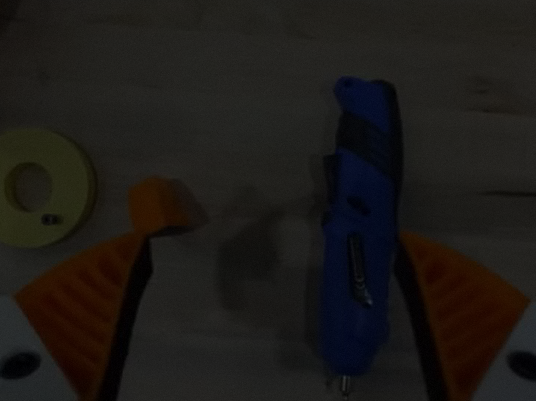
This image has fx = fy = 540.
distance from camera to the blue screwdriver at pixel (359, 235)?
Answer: 36.0 cm
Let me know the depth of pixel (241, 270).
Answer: 40.3 cm
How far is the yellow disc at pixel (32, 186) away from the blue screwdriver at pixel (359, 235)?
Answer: 24.5 cm
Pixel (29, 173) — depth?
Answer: 40.6 cm
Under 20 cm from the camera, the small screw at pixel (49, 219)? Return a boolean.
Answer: false
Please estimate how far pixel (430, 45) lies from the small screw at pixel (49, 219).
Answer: 30.9 cm
